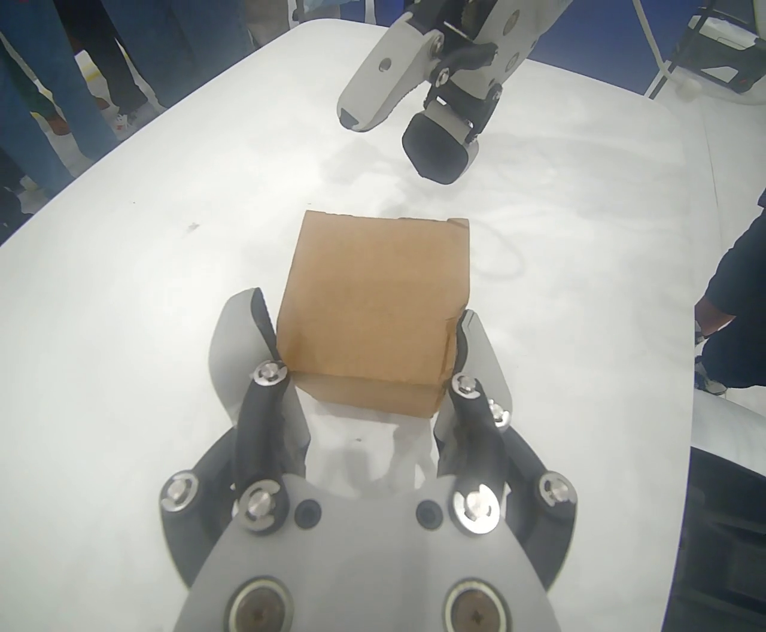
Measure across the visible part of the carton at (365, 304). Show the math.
True size ≈ 7.5 cm
Edges: (285, 290), (457, 321)
Apparent size = √((457 - 285)² + (321 - 290)²) = 175 px
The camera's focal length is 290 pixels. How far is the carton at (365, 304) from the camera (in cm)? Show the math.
Depth = focal length × true size / apparent size = 290 × 7.5 / 175 = 12.4 cm
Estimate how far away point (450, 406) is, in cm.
8.8
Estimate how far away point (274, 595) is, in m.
0.046
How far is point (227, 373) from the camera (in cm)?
9.3
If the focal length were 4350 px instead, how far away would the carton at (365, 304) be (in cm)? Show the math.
Depth = focal length × true size / apparent size = 4350 × 7.5 / 175 = 186.4 cm
